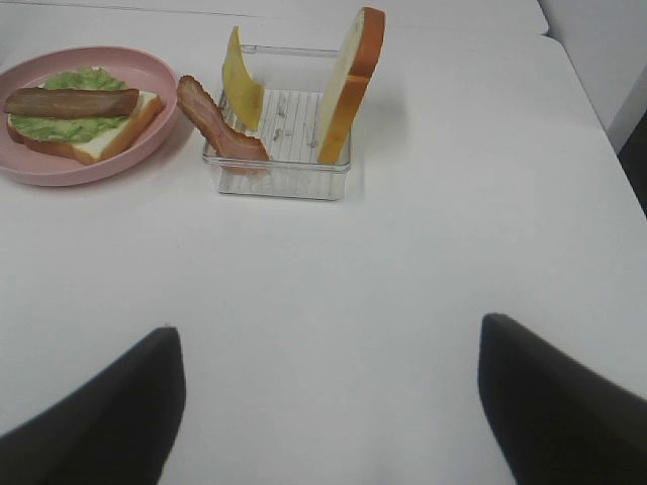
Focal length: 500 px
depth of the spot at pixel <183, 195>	47.5 centimetres
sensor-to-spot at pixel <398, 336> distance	38.4 centimetres
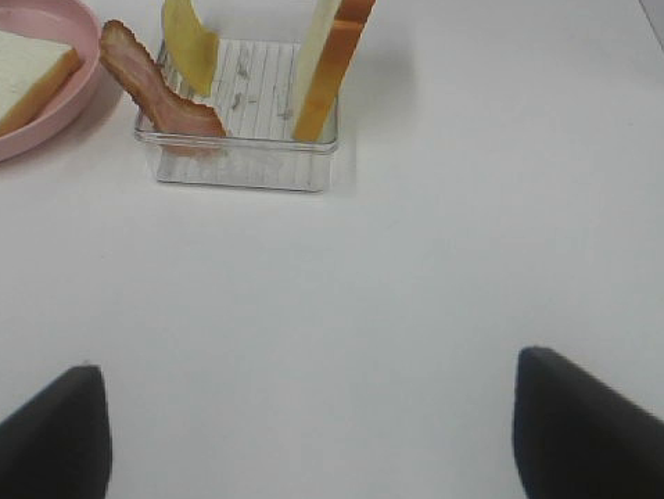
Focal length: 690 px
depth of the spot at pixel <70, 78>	52.5 centimetres
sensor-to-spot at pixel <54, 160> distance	47.9 centimetres
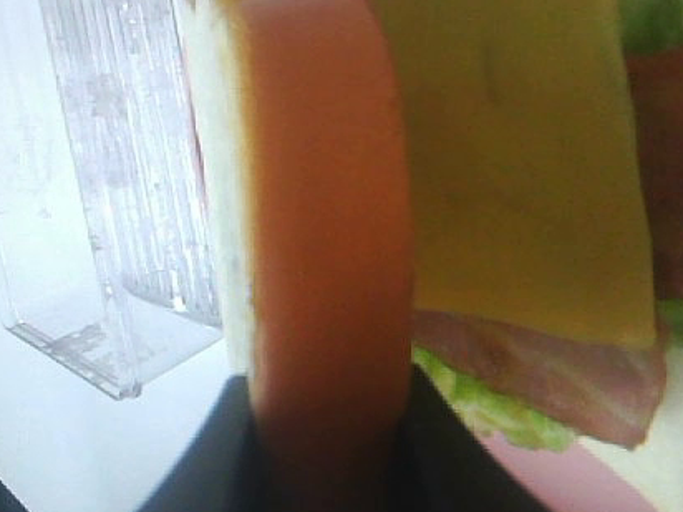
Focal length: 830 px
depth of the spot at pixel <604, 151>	13.9 centimetres
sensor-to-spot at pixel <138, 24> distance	31.4 centimetres
